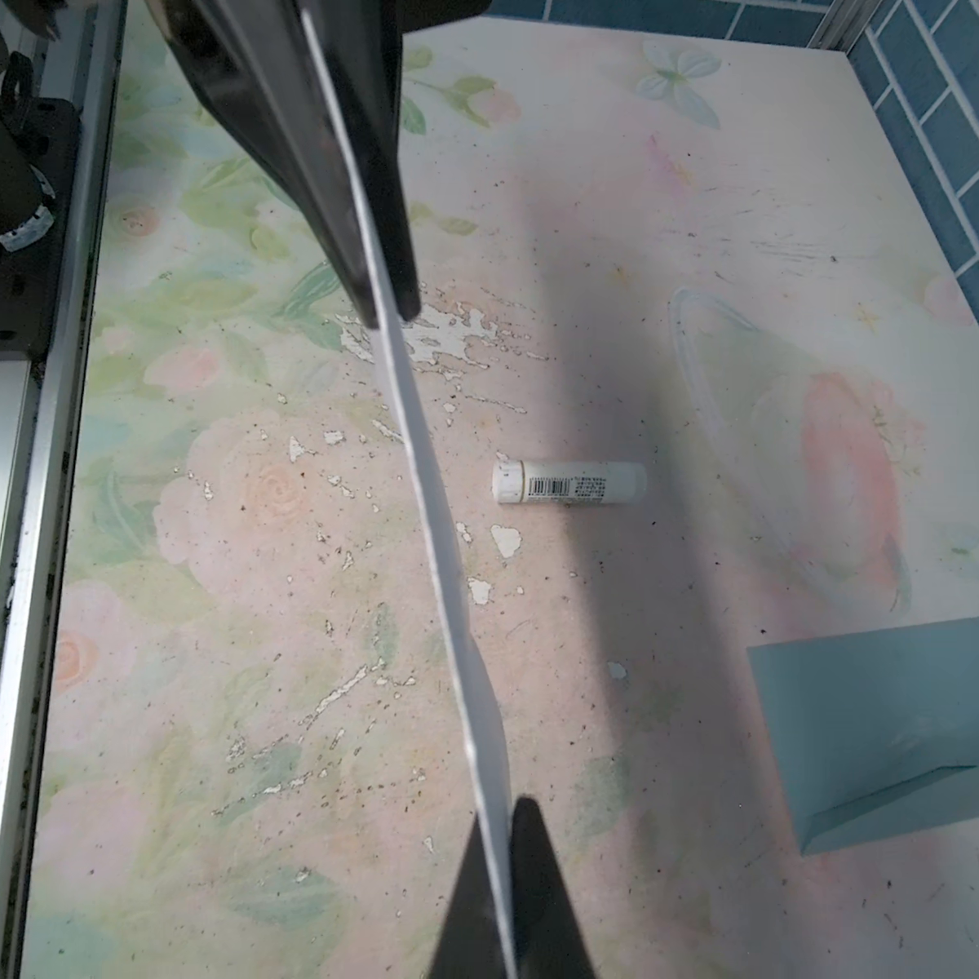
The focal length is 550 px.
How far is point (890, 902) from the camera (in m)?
0.318
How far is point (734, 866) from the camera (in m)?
0.310
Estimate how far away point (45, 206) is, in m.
0.360
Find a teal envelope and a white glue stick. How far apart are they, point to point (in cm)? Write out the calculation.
Teal envelope: pixel (919, 732), depth ≈ 35.5 cm
White glue stick: pixel (522, 480), depth ≈ 34.1 cm
Gap in the image plane ≈ 29.6 cm
Depth gap = 35.5 - 34.1 = 1.4 cm
Straight-line distance = √(gap in the image plane² + depth gap²) = √(29.6² + 1.4²) = 29.6 cm
